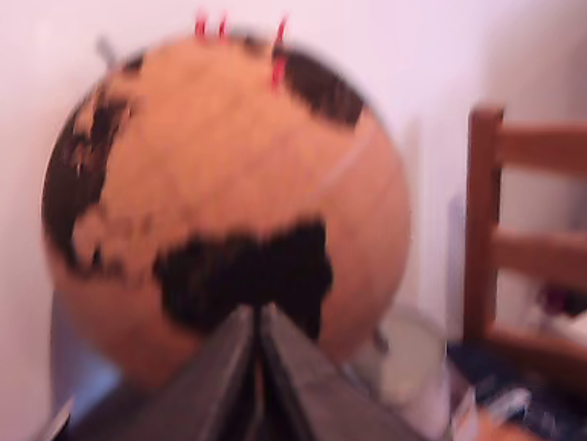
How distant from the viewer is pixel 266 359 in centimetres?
11.6

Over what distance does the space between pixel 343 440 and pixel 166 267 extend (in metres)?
0.275

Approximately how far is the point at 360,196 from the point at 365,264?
40mm

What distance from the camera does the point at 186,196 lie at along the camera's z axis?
0.349 metres

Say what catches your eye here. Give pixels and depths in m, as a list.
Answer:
- cork globe (227, 212): 0.353 m

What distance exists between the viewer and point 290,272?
36.6 cm

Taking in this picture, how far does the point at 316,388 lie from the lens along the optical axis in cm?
9.9

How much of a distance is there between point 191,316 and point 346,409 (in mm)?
273

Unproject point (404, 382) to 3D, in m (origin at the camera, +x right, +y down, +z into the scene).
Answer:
(0.085, 0.125, 0.562)

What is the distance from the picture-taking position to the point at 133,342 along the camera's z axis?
367 millimetres

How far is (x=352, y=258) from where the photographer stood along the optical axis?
384 mm

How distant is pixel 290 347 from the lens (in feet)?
0.370

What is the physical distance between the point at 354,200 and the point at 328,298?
55 millimetres

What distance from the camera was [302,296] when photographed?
37.3 cm

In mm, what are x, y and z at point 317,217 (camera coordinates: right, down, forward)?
(13, -2, 367)

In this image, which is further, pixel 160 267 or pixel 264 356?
pixel 160 267
